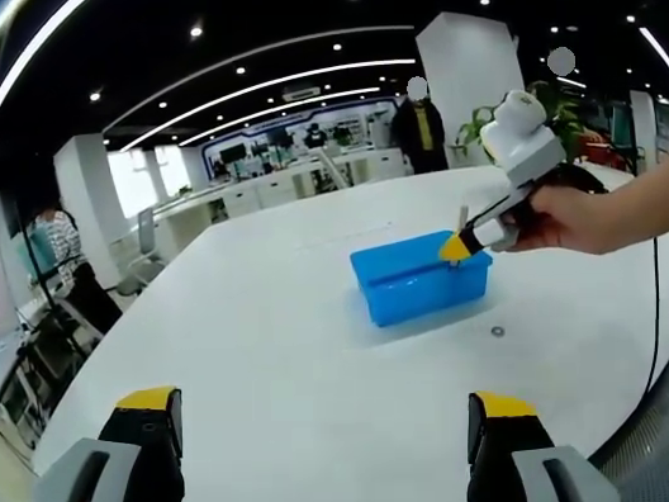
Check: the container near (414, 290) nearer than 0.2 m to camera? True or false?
false
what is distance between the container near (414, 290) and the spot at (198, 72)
4.13 m
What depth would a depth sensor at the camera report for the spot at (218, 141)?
5.10 m
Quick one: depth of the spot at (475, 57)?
2.31 m
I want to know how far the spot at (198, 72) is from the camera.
2.81 m
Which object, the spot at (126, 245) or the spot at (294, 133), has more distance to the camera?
the spot at (294, 133)
